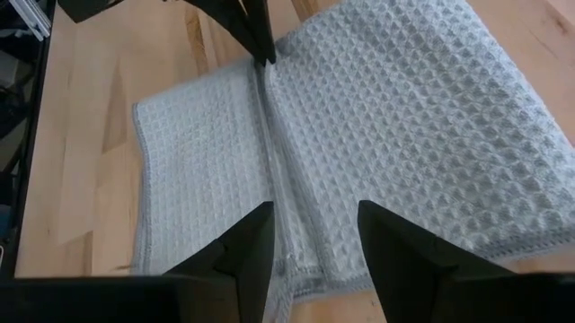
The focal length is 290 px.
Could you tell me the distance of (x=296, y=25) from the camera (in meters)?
0.242

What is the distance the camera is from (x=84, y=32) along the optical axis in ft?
1.215

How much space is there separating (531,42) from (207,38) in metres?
0.246

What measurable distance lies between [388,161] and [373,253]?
87 mm

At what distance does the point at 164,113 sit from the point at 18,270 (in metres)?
0.197

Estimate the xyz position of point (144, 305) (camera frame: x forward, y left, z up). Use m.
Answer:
(0.036, 0.018, -0.018)

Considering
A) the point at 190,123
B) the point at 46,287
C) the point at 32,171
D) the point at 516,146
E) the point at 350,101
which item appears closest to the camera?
the point at 46,287

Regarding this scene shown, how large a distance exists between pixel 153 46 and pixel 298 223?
25.3cm

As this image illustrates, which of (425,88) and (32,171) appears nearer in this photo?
(425,88)

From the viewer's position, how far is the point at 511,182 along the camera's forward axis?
0.138 metres

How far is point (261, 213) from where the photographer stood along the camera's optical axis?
9.2 centimetres

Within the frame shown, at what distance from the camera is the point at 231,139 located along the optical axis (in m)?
0.217

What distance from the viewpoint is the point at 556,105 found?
15.0 centimetres

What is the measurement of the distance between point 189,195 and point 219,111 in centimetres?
6.9

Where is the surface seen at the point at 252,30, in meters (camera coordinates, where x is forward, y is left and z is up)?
(0.204, 0.027, 0.093)

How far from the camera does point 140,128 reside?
25.6cm

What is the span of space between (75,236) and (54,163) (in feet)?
0.325

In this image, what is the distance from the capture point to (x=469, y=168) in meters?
0.148

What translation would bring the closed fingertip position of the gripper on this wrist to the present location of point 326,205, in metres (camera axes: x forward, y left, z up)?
(0.060, -0.010, -0.006)

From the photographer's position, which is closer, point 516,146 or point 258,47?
point 516,146

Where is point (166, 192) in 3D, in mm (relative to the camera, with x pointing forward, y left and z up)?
(225, 96, -23)

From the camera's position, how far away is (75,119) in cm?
31.3

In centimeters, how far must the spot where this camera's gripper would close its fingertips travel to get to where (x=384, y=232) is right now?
3.1

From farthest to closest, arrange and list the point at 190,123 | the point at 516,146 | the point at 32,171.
the point at 32,171, the point at 190,123, the point at 516,146

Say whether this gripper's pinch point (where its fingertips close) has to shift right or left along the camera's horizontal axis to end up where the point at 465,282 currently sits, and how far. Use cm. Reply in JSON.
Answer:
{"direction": "right", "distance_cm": 2.0}

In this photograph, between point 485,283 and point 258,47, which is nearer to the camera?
point 485,283

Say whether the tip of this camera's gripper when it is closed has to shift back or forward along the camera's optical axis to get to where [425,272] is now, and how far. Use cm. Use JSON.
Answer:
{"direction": "back", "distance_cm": 4.6}
